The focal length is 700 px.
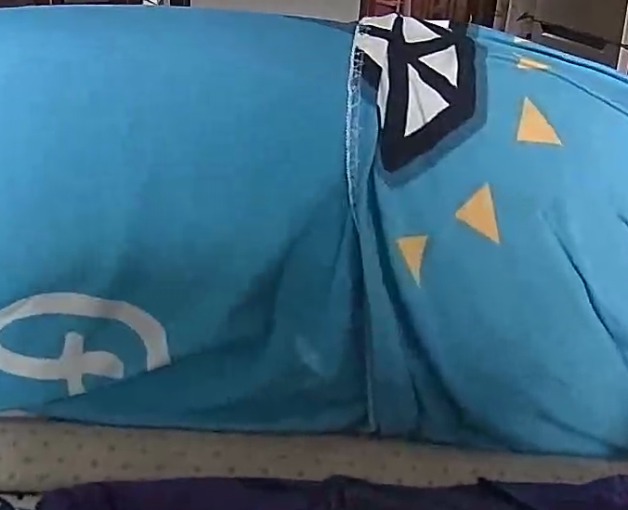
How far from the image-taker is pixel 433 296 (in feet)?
0.889

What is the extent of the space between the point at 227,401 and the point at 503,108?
16.4cm

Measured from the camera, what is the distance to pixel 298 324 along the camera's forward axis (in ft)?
0.867

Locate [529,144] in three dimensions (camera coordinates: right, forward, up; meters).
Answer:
(0.089, 0.276, 0.048)

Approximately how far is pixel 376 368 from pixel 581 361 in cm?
9.6

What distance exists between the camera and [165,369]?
26.2cm

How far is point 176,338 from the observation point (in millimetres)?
261

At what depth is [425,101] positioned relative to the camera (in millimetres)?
268

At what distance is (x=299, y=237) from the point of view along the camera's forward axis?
0.262 meters

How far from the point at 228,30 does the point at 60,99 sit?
7.1cm

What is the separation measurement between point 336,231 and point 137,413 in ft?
0.346

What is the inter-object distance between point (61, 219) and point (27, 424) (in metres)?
0.083

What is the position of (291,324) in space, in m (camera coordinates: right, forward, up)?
(-0.009, 0.264, -0.027)

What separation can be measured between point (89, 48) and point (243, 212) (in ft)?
0.290

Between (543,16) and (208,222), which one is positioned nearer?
(208,222)

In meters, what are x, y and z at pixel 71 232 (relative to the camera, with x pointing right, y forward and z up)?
(-0.091, 0.253, 0.010)

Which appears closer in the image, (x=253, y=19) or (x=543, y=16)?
(x=253, y=19)

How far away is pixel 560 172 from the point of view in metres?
0.279

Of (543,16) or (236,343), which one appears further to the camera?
(543,16)

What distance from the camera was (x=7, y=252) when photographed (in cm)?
25.0

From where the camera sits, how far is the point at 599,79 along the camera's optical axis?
29.7 centimetres
